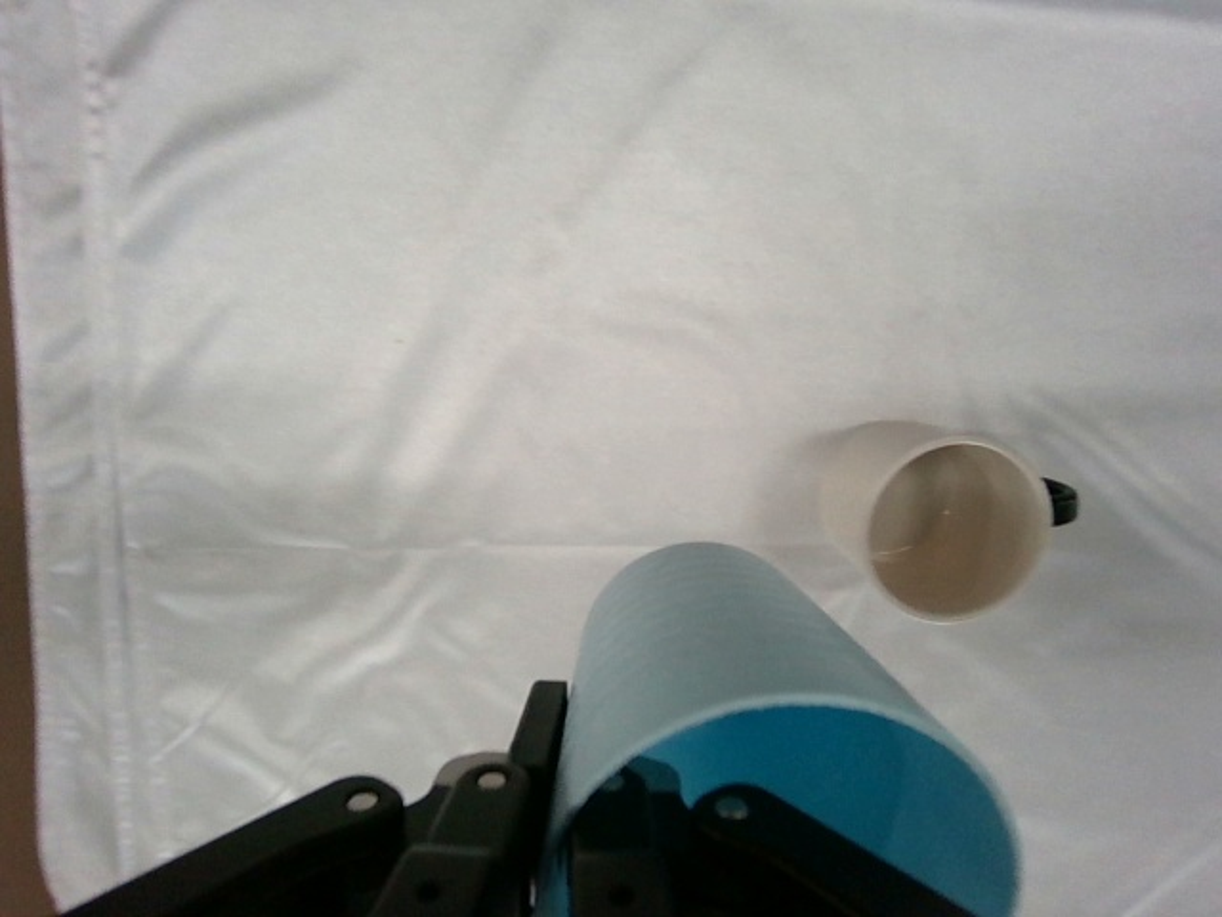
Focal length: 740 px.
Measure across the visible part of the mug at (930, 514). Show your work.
Real size ≈ 11.8 cm
Edges: (829, 456), (1030, 573)
Size in pixels = sqrt((1030 - 829)^2 + (573 - 456)^2) = 233 px
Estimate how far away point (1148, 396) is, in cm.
42.9
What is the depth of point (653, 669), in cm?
12.3
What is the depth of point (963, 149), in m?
0.402
